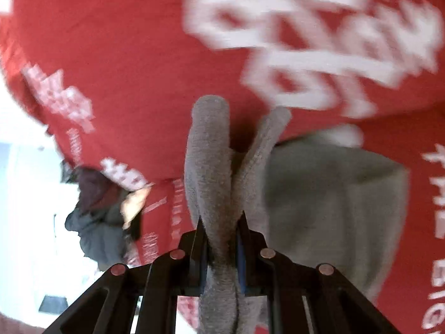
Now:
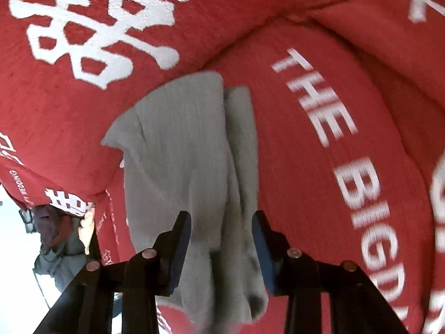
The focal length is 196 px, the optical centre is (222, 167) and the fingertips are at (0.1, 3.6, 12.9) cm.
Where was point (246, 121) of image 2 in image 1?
[401, 197]
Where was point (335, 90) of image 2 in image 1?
out of view
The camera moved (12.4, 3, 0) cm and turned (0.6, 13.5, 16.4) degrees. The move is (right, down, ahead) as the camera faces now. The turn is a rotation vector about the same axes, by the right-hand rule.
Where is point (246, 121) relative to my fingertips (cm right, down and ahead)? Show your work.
In image 1: (401, 197)
Lens distortion: too large to triangulate
Depth ~ 17.4 cm
Right of the camera = (x - centre x) * depth / focal length = (246 - 222) * 17.4 / 196 = 2.1 cm
Down from the camera = (y - centre y) * depth / focal length = (121 - 167) * 17.4 / 196 = -4.1 cm
Offset = (right, down, depth) - fingertips = (2.1, -4.1, 17.4) - (0.1, 3.6, 12.9) = (2.0, -7.7, 4.5) cm
Between the fingers? no
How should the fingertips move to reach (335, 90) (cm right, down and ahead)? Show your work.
In image 1: out of view, so can't triangulate
Depth ~ 13.5 cm
Right of the camera ~ 9.5 cm
Down from the camera ~ -6.4 cm
Offset = (right, down, depth) - fingertips = (9.5, -6.4, 13.5) - (0.1, 3.6, 12.9) = (9.4, -10.0, 0.6) cm
Between the fingers? no
